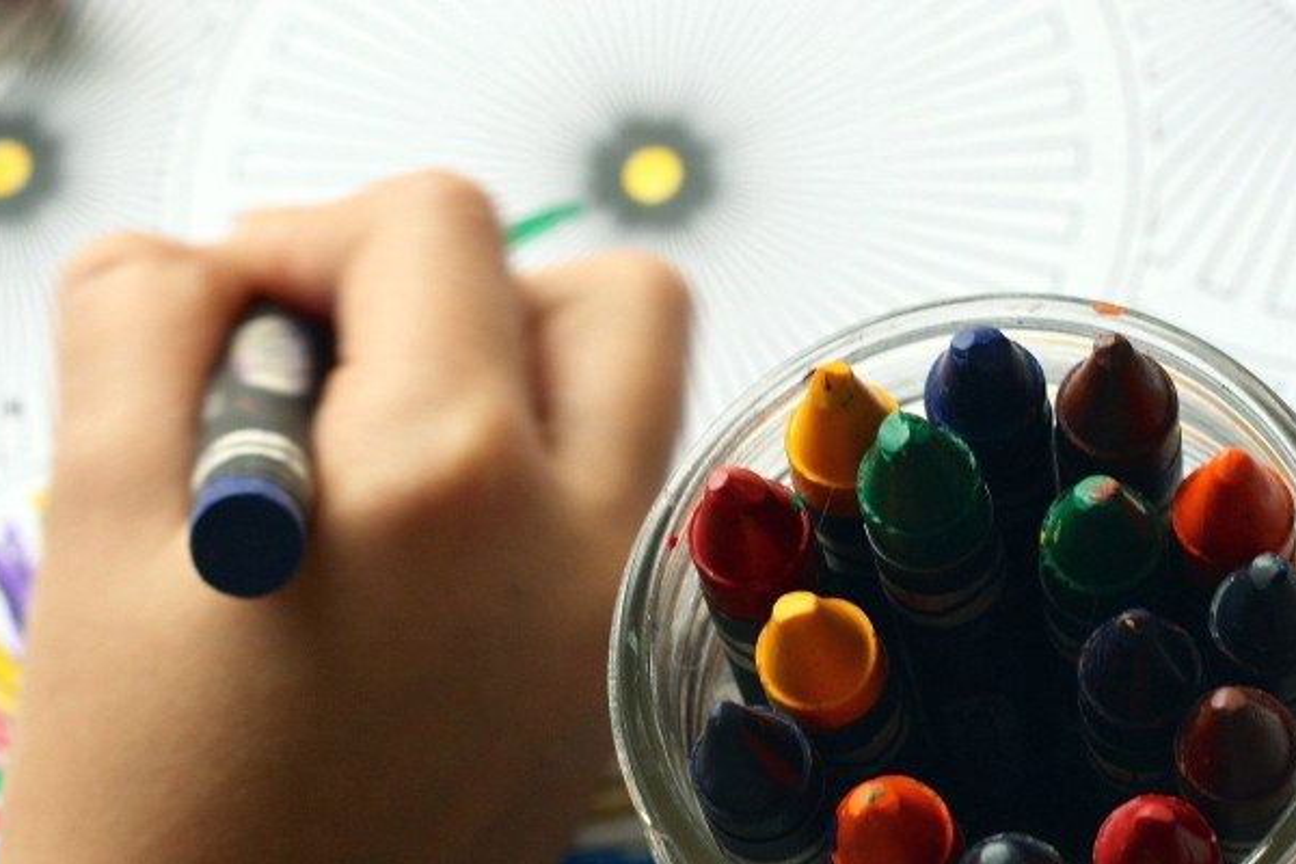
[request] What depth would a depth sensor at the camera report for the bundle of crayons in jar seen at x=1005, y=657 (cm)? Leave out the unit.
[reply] 27.0
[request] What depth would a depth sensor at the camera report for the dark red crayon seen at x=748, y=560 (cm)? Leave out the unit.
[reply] 25.4
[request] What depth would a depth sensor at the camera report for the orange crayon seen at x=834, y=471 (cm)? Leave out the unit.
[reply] 25.7
